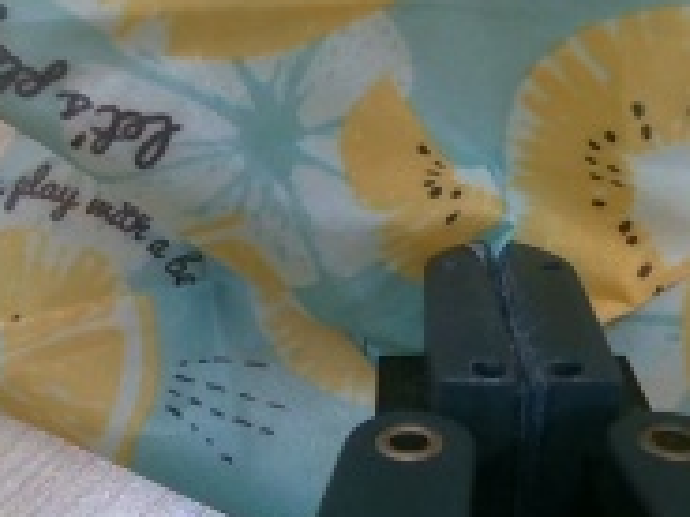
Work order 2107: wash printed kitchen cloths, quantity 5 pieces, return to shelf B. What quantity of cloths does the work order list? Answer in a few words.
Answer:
5 pieces
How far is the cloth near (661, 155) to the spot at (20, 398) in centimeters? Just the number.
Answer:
10
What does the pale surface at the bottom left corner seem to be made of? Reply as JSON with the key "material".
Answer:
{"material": "wood"}
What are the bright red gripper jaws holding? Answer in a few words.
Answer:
The jaws are dark, not red; they're pinching patterned fabric.
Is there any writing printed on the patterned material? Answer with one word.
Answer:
Yes
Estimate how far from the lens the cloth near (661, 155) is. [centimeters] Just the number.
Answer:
12
